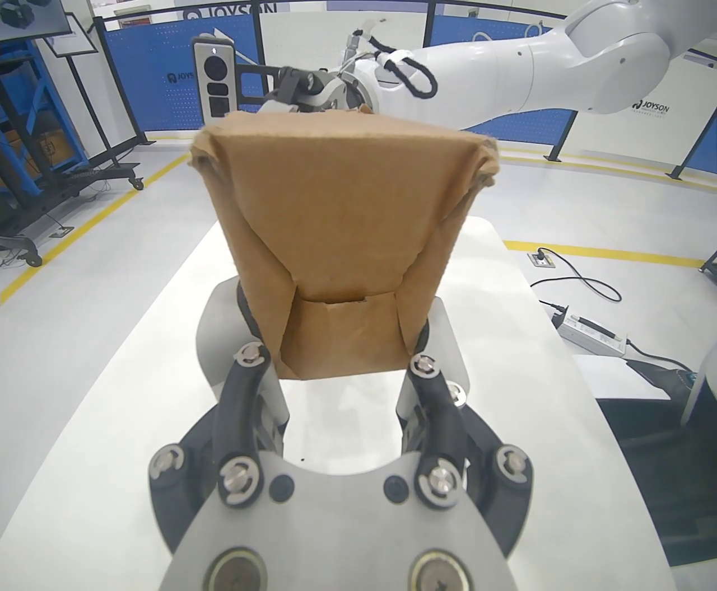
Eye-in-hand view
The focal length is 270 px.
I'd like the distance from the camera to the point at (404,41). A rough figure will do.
2.11 m
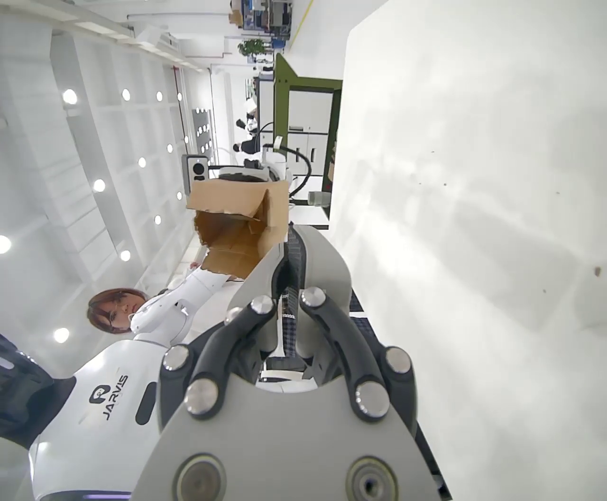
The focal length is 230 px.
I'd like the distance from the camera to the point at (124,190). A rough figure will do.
4.28 m
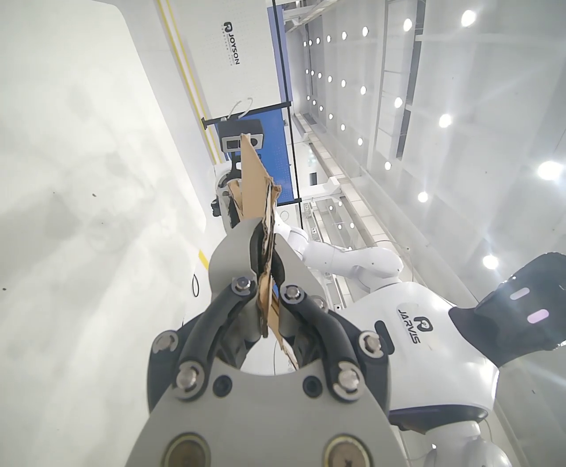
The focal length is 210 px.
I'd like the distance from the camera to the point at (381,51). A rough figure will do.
4.60 m
